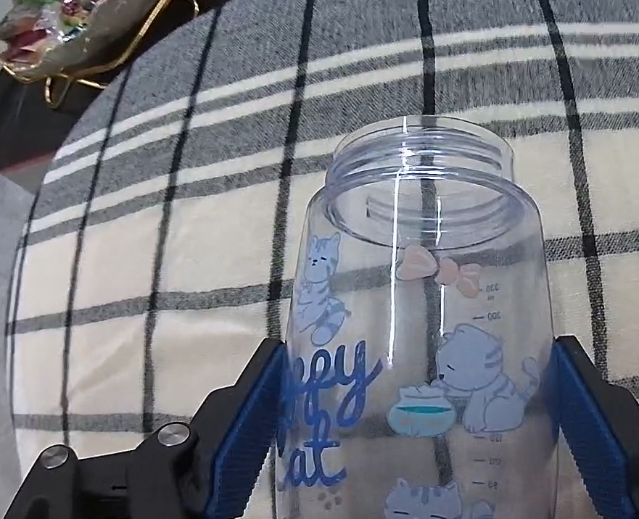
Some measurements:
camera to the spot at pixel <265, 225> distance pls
approx. 18.3 centimeters
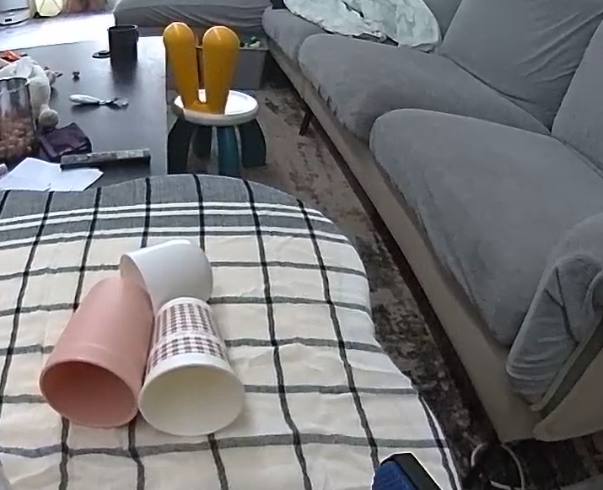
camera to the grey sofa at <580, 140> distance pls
approx. 126.3 centimeters
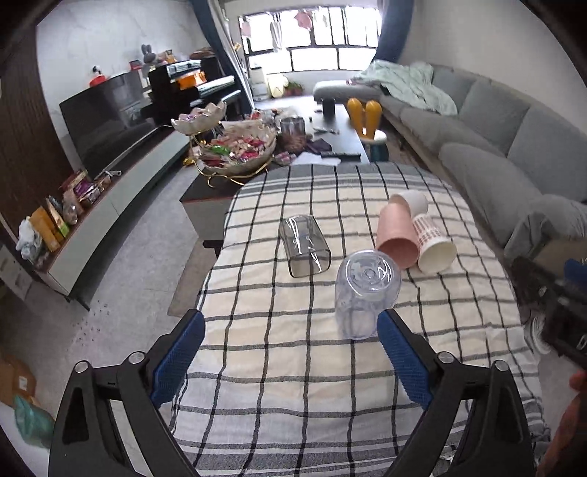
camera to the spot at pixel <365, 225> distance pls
approx. 42.6 centimeters
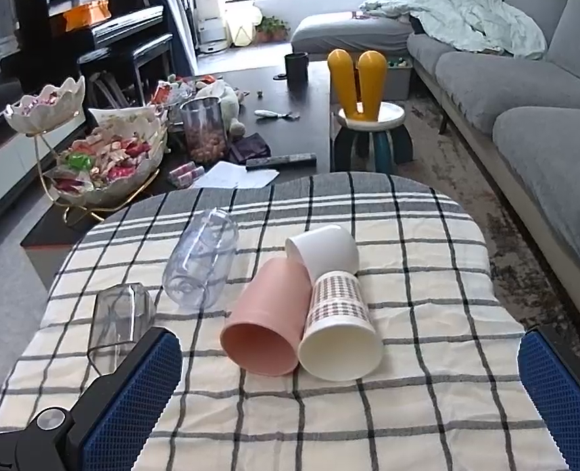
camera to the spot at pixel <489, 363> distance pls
approx. 34.6 centimeters
